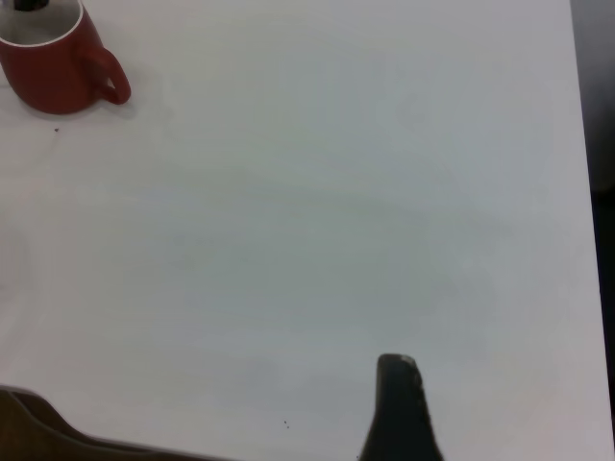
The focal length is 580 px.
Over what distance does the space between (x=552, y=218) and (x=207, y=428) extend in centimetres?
36.4

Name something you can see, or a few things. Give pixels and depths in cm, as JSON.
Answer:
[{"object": "red cup", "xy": [54, 68], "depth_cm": 52.1}]

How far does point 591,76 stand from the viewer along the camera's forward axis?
0.85 m

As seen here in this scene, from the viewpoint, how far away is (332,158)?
0.57 meters

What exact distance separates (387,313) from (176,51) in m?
0.36

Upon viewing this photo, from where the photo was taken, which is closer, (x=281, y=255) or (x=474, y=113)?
(x=281, y=255)

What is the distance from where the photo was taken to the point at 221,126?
587 mm

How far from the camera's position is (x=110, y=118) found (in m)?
0.58

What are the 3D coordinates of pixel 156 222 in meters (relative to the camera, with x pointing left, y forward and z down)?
(0.133, 0.532, -0.012)

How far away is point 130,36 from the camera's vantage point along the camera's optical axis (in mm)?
639

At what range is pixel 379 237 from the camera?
535mm

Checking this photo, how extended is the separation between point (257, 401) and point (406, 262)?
7.07 inches

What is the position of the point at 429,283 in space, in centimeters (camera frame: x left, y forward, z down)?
(-11.2, 51.6, 4.3)

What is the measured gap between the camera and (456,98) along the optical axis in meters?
0.62

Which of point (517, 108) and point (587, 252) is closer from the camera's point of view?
point (587, 252)

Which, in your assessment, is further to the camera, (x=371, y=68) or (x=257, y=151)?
(x=371, y=68)

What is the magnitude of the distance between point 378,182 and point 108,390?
30.2cm

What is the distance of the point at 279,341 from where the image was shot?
48.4 centimetres
